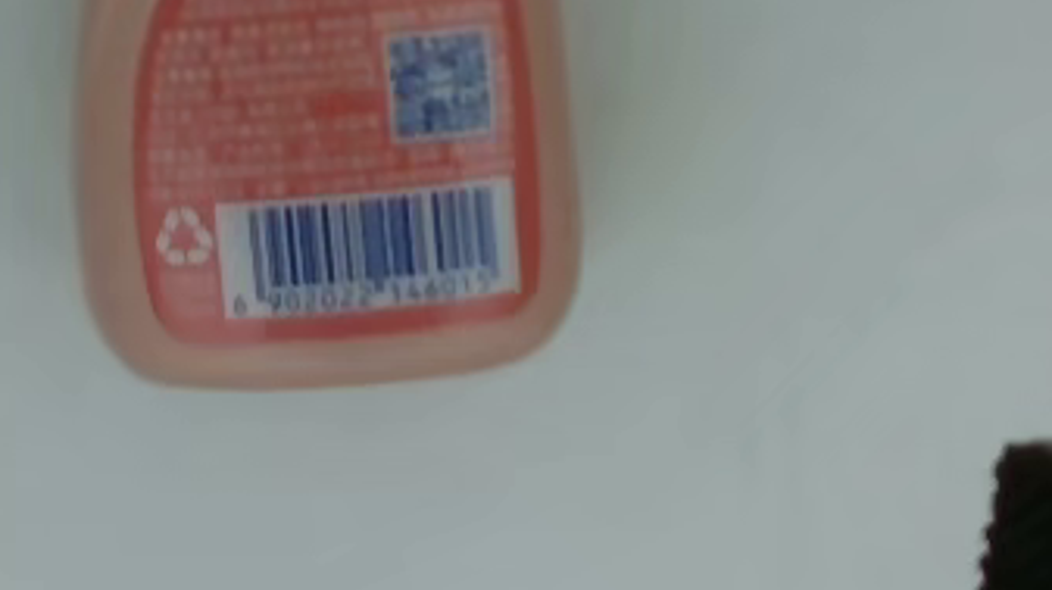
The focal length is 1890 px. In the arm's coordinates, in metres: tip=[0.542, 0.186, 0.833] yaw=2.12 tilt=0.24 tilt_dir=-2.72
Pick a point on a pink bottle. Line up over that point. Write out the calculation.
Pink bottle: pixel (332, 185)
Where the gripper would land: (340, 240)
Error right in the image ≈ -0.001 m
Error up in the image ≈ 0.005 m
Image right, in the arm's axes = (cos(yaw), sin(yaw)) = (cos(2.12), sin(2.12)) = (-0.522, 0.853)
Image up, in the arm's axes = (-sin(yaw), cos(yaw)) = (-0.853, -0.522)
Move = error right * image right + error up * image up = -0.001 * (-0.522, 0.853) + 0.005 * (-0.853, -0.522) = (-0.004, -0.003) m
New position = tip + move = (0.542, 0.186) + (-0.004, -0.003) = (0.538, 0.183) m
Length of the move = sqrt((-0.004)^2 + (-0.003)^2) = 0.005 m
Already lined up (within 0.02 m)? 0.005 < 0.02, so yes
